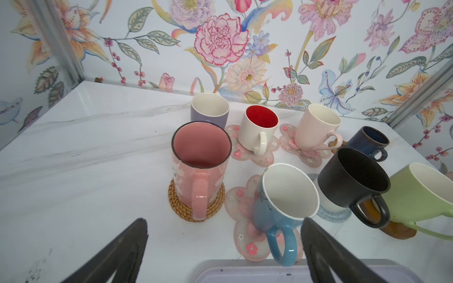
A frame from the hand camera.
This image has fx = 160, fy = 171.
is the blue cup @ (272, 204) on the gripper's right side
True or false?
True
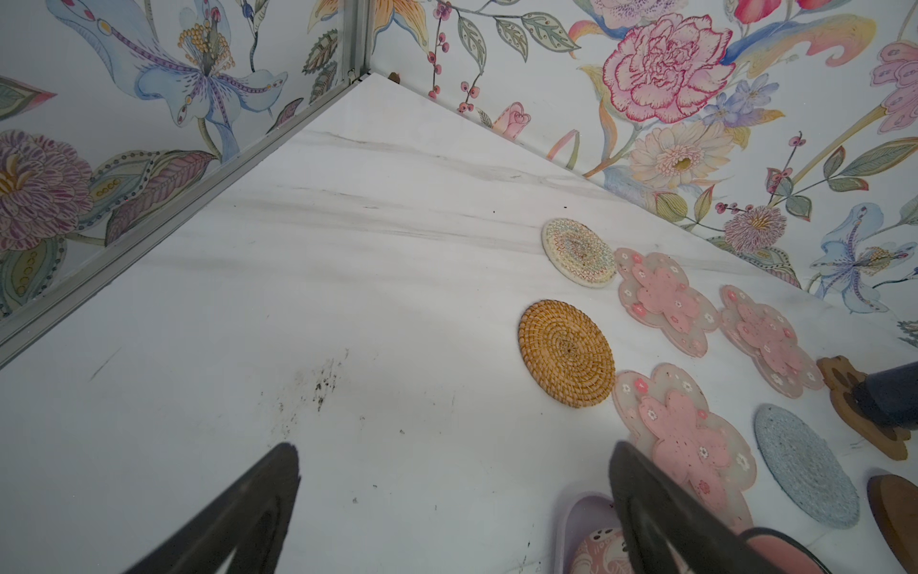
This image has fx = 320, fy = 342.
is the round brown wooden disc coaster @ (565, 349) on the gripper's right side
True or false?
True
